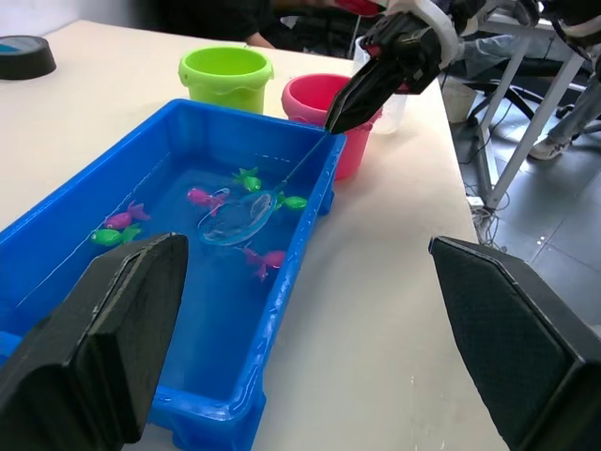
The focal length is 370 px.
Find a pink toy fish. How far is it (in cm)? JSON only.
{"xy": [119, 221], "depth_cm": 29.8}
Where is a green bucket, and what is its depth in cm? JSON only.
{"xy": [230, 77], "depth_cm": 38.4}
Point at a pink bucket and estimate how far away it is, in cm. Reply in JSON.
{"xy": [307, 96], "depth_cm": 40.6}
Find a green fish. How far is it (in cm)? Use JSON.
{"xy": [251, 182], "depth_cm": 36.1}
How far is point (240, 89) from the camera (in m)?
0.392
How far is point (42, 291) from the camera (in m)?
0.247
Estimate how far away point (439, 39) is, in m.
0.259
